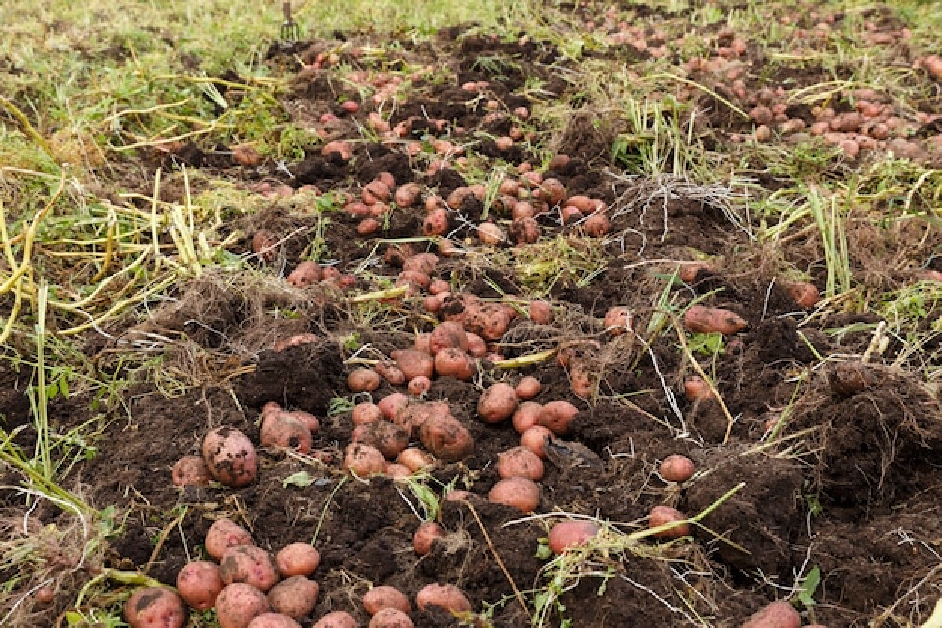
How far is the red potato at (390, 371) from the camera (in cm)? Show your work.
Edges: (378, 361), (403, 384)
Real size ≈ 10.3 cm
Size in the image = √((403 - 378)² + (384 - 361)²) = 34 px
Focal length ≈ 870 px
Depth = focal length · real size / size in the image = 870 · 10.3 / 34 = 263.6 cm
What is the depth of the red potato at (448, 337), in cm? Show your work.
Edges: (429, 341), (468, 341)
Real size ≈ 12.3 cm
Size in the image = 468 - 429 = 39 px
Depth = focal length · real size / size in the image = 870 · 12.3 / 39 = 274.4 cm
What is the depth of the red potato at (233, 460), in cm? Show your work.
Edges: (230, 426), (230, 487)
Real size ≈ 15.5 cm
Size in the image = 487 - 426 = 61 px
Depth = focal length · real size / size in the image = 870 · 15.5 / 61 = 221.1 cm
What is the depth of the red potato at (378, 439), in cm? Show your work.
Edges: (356, 426), (403, 450)
Real size ≈ 14.3 cm
Size in the image = √((403 - 356)² + (450 - 426)²) = 53 px
Depth = focal length · real size / size in the image = 870 · 14.3 / 53 = 234.7 cm
